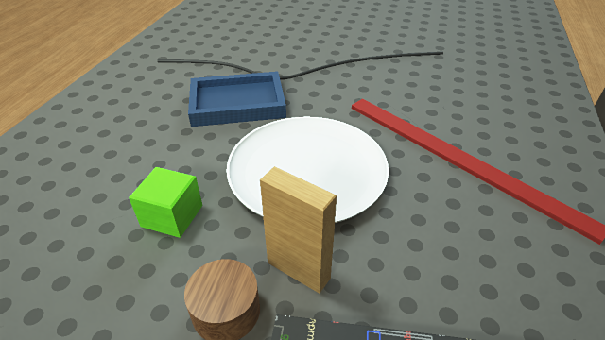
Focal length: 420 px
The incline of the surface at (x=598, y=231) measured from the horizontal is 1 deg.
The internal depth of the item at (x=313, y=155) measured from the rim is 8 mm.
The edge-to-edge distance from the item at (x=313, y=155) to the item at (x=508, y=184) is 33 mm.
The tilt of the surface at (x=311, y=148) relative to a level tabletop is 0 deg.
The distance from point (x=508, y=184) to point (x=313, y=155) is 160 mm.
